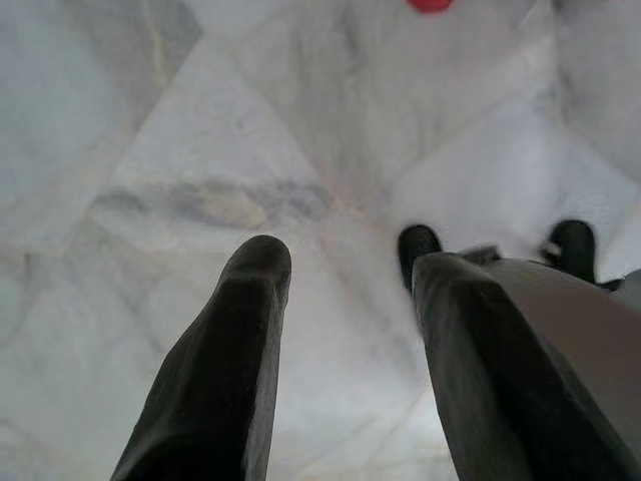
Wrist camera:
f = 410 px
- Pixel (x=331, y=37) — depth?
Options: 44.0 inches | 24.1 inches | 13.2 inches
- 24.1 inches
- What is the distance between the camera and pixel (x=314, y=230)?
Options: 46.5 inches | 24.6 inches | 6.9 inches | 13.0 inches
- 24.6 inches
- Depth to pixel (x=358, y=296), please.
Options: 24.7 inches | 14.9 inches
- 24.7 inches
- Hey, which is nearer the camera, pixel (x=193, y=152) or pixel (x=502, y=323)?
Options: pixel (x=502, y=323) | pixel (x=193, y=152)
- pixel (x=502, y=323)
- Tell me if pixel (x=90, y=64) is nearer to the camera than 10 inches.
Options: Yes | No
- No
